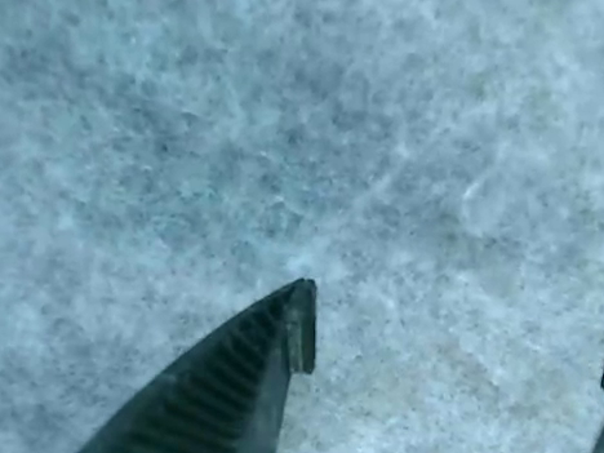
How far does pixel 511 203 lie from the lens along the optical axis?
0.117 meters

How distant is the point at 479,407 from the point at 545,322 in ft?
0.080

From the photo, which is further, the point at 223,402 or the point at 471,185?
the point at 471,185

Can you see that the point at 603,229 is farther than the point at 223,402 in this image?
Yes

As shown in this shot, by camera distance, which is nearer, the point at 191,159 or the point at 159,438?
the point at 159,438

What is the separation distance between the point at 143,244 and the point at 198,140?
25 mm

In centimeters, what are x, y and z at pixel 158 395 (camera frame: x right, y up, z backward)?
(-2.1, -2.5, -9.0)

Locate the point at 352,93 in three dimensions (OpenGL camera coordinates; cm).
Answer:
(1.0, 2.6, -11.4)

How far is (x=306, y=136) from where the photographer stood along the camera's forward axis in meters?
0.117

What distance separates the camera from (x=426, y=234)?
4.74 inches

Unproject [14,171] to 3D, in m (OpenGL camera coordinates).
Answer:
(-0.057, 0.011, -0.121)

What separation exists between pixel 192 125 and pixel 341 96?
0.030 metres

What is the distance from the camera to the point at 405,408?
5.17 inches

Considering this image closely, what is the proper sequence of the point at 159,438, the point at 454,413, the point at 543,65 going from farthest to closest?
the point at 454,413 > the point at 543,65 > the point at 159,438

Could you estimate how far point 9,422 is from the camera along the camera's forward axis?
0.438ft

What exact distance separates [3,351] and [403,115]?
3.80 inches

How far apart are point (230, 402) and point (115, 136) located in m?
0.058

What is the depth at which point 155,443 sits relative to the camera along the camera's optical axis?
8.3 cm

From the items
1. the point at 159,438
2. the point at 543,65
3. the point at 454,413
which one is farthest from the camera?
the point at 454,413

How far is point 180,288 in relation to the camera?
12.5 cm

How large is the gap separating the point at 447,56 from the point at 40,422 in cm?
11.5

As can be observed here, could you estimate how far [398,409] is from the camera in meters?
0.131

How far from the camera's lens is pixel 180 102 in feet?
0.383
